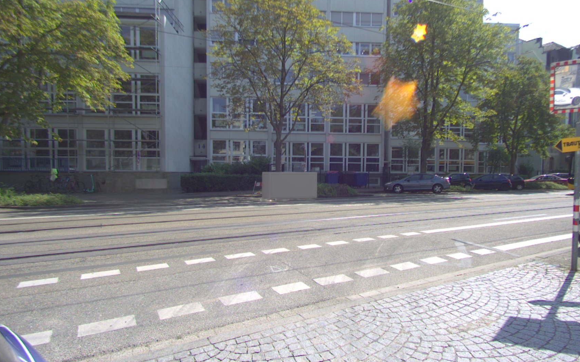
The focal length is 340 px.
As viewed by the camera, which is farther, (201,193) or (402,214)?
(201,193)

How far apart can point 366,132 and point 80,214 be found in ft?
88.2

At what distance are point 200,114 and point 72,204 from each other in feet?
64.2

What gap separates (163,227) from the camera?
841 cm

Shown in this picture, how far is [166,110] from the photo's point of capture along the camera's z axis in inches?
950

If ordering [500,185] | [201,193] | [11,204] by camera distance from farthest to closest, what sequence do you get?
[500,185] → [201,193] → [11,204]

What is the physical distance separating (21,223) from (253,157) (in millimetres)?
20899

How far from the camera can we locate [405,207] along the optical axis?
536 inches

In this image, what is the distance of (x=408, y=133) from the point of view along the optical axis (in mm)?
31014

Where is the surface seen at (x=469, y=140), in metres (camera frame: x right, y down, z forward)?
(17.56, -3.90, 33.11)

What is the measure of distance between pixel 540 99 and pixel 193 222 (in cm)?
3159

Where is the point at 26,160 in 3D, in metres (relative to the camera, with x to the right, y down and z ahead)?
(-17.07, -1.28, 22.65)

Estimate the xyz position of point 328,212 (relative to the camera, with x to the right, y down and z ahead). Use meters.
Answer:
(1.30, 1.06, 11.52)

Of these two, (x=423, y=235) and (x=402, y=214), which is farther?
(x=402, y=214)

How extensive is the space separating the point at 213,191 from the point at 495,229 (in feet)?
60.3

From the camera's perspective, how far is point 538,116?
101 ft

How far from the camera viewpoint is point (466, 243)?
272 inches

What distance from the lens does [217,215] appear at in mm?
10538

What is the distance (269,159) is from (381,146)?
1167 centimetres

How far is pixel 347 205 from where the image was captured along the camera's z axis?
47.4 feet

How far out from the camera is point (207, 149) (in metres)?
30.9

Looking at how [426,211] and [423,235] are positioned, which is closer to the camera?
[423,235]

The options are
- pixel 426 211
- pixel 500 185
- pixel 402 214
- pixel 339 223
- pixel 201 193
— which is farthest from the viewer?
pixel 500 185
